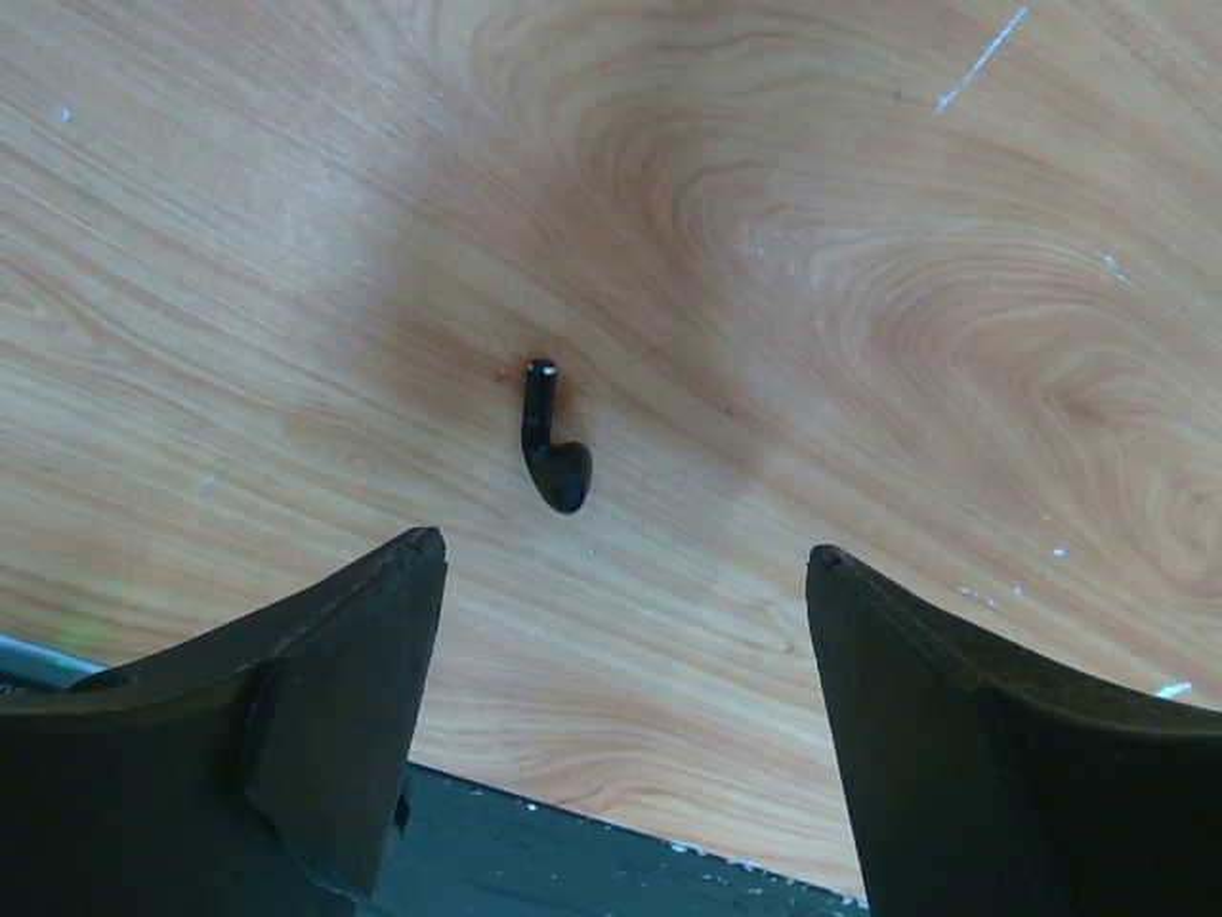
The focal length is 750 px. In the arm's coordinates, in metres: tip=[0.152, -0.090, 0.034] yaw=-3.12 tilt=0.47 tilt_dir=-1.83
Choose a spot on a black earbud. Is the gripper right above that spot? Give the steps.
Black earbud: pixel (545, 447)
Where the gripper would land: (605, 498)
Error right in the image ~ -0.014 m
Error up in the image ~ 0.014 m
Image right, in the arm's axes = (cos(yaw), sin(yaw)) = (cos(-3.12), sin(-3.12)) = (-1.000, -0.022)
Image up, in the arm's axes = (-sin(yaw), cos(yaw)) = (0.022, -1.000)
Move = error right * image right + error up * image up = -0.014 * (-1.000, -0.022) + 0.014 * (0.022, -1.000) = (0.014, -0.014) m
Target = tip + move = (0.152, -0.090) + (0.014, -0.014) = (0.166, -0.104) m
Length of the move = sqrt(0.014**2 + (-0.014)**2) = 0.01980 m
Lined up (within 0.02 m)? 0.01980 < 0.02, so yes
